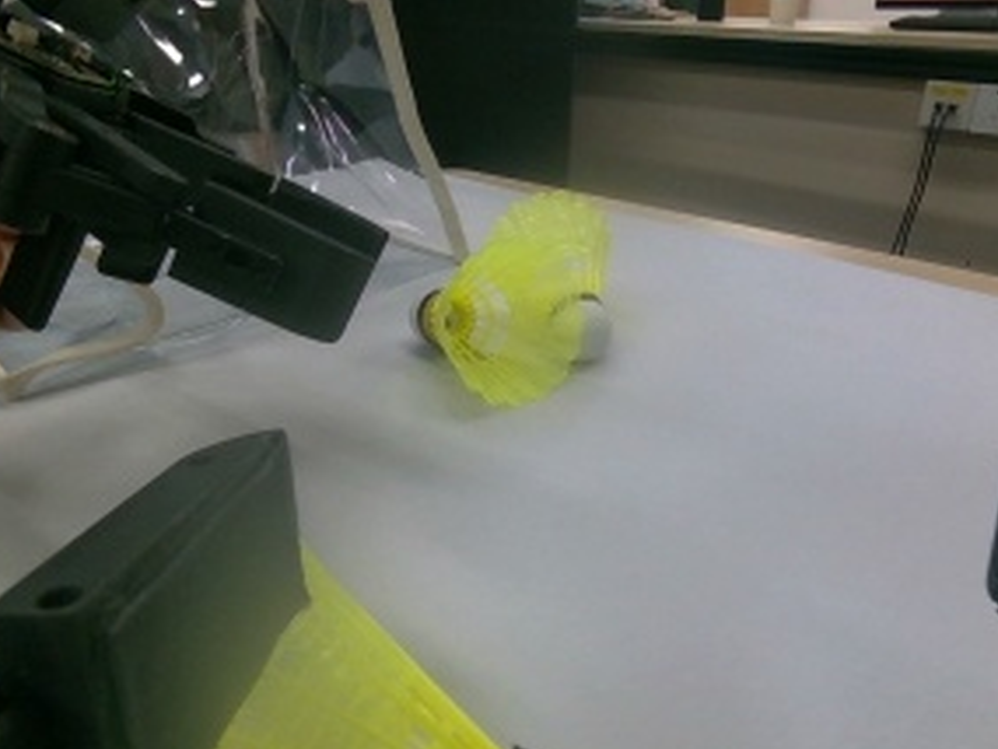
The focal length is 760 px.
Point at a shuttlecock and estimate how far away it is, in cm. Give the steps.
Position in the image: (513, 320)
Endpoints: (483, 247), (595, 358)
Size in the image = sqrt((595 - 483)**2 + (358 - 247)**2) = 158 px
Physical size ~ 6.6 cm
Distance = focal length * physical size / size in the image = 760 * 6.6 / 158 = 31.7 cm
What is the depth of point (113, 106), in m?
0.21
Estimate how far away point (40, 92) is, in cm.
17.1
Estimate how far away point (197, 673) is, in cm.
6.6
